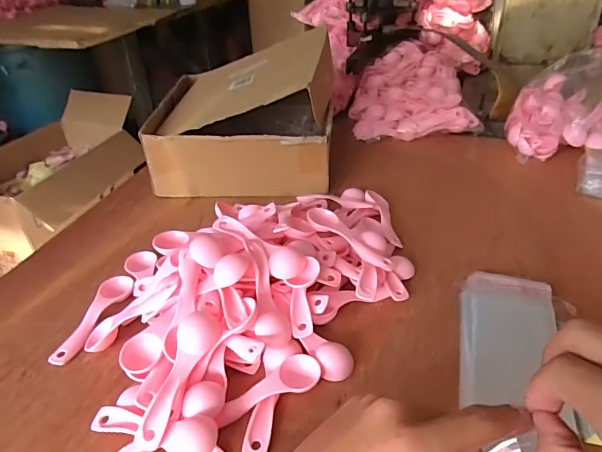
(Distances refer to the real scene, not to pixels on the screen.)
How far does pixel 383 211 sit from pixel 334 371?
0.856 ft

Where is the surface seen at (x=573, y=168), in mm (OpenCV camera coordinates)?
(423, -89, 704)

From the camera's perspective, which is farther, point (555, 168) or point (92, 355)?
point (555, 168)

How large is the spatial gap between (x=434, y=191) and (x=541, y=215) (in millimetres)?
144

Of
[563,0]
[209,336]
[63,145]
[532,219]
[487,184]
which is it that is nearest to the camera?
[209,336]

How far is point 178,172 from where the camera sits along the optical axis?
2.206 ft

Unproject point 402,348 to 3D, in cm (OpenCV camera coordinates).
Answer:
(9.7, 11.7, 43.4)

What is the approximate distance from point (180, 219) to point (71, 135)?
7.063 feet

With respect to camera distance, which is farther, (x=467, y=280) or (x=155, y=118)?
(x=155, y=118)

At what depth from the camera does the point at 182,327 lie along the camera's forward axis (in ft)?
1.326

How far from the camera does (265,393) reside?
391 mm

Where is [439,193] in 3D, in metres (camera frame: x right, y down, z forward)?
(0.199, -0.047, 0.650)

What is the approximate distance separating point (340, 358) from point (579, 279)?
303 mm

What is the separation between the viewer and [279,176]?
676 millimetres

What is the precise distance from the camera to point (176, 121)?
2.322ft

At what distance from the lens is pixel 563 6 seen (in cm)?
93.4

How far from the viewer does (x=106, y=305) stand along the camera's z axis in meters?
0.491

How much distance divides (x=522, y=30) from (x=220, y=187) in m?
0.768

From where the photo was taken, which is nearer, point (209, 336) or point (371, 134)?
point (209, 336)

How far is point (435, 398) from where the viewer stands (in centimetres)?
38.4

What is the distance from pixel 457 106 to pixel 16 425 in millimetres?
795

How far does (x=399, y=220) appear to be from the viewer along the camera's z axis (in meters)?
0.607

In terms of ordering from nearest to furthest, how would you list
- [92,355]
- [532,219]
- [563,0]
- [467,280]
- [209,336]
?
1. [209,336]
2. [92,355]
3. [467,280]
4. [532,219]
5. [563,0]
